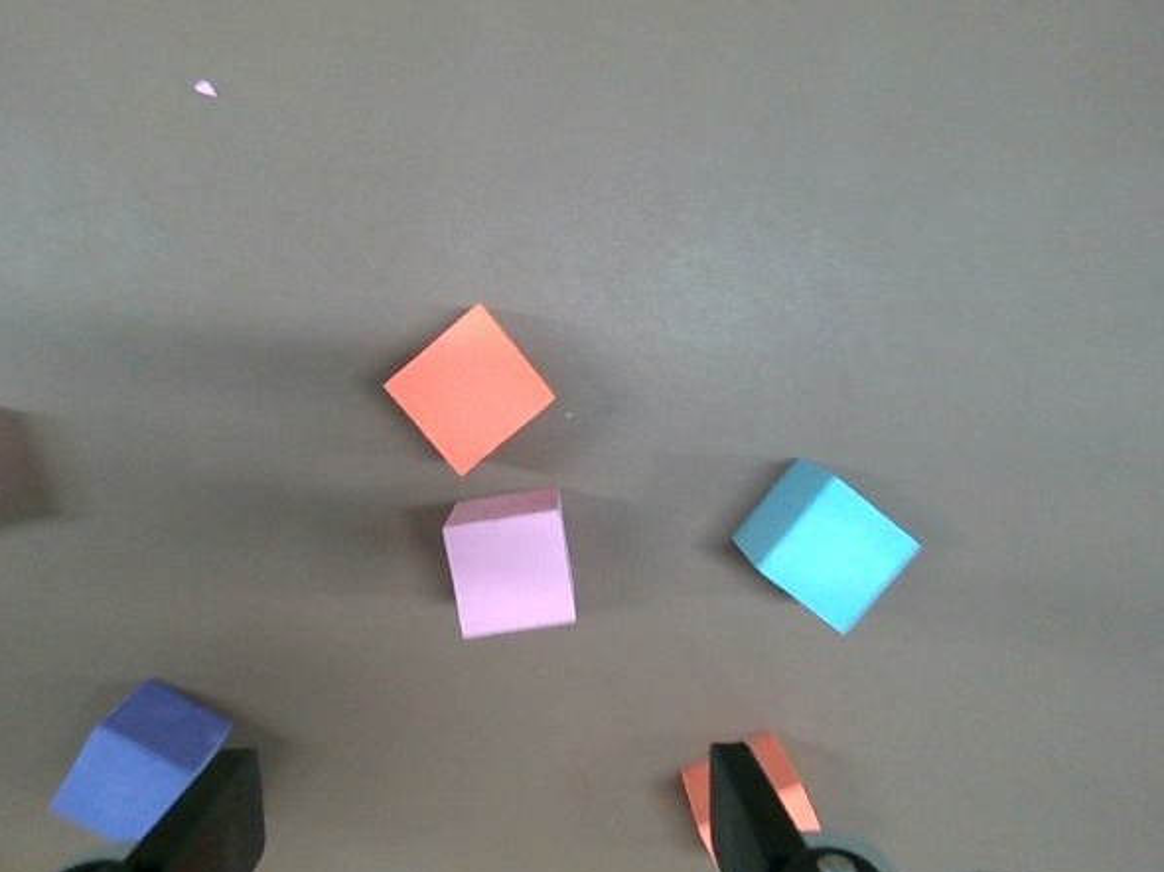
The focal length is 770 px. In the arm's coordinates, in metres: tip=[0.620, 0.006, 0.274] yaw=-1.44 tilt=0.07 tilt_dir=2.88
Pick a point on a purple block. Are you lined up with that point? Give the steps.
Purple block: pixel (504, 541)
Going straight down, the gripper lands at: (523, 515)
Gap right in the picture ≈ -0.010 m
Gap up in the picture ≈ -0.012 m
Picture right, in the arm's axes = (cos(yaw), sin(yaw)) = (cos(-1.44), sin(-1.44)) = (0.130, -0.991)
Picture up, in the arm's axes = (-sin(yaw), cos(yaw)) = (0.991, 0.130)
Move = gap right * picture right + gap up * picture up = -0.010 * (0.130, -0.991) + (-0.012) * (0.991, 0.130) = (-0.013, 0.008) m
Goal = tip + move = (0.620, 0.006) + (-0.013, 0.008) = (0.607, 0.014) m
Length of the move = sqrt((-0.013)^2 + 0.008^2) = 0.015 m
Lined up (within 0.02 m)? 0.015 < 0.02, so yes
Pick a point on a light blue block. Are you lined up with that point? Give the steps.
Light blue block: pixel (815, 537)
Going straight down, the gripper lands at: (523, 515)
Gap right in the picture ≈ 0.146 m
Gap up in the picture ≈ -0.012 m
Picture right, in the arm's axes = (cos(yaw), sin(yaw)) = (cos(-1.44), sin(-1.44)) = (0.130, -0.991)
Picture up, in the arm's axes = (-sin(yaw), cos(yaw)) = (0.991, 0.130)
Move = gap right * picture right + gap up * picture up = 0.146 * (0.130, -0.991) + (-0.012) * (0.991, 0.130) = (0.007, -0.146) m
Goal = tip + move = (0.620, 0.006) + (0.007, -0.146) = (0.627, -0.140) m
Length of the move = sqrt(0.007^2 + (-0.146)^2) = 0.146 m
Lined up (within 0.02 m)? 0.146 >= 0.02, so no
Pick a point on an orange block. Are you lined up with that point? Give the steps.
Orange block: pixel (468, 389)
Going straight down, the gripper lands at: (523, 515)
Gap right in the picture ≈ -0.026 m
Gap up in the picture ≈ 0.063 m
Picture right, in the arm's axes = (cos(yaw), sin(yaw)) = (cos(-1.44), sin(-1.44)) = (0.130, -0.991)
Picture up, in the arm's axes = (-sin(yaw), cos(yaw)) = (0.991, 0.130)
Move = gap right * picture right + gap up * picture up = -0.026 * (0.130, -0.991) + 0.063 * (0.991, 0.130) = (0.059, 0.034) m
Goal = tip + move = (0.620, 0.006) + (0.059, 0.034) = (0.679, 0.040) m
Length of the move = sqrt(0.059^2 + 0.034^2) = 0.068 m
Lined up (within 0.02 m)? 0.068 >= 0.02, so no
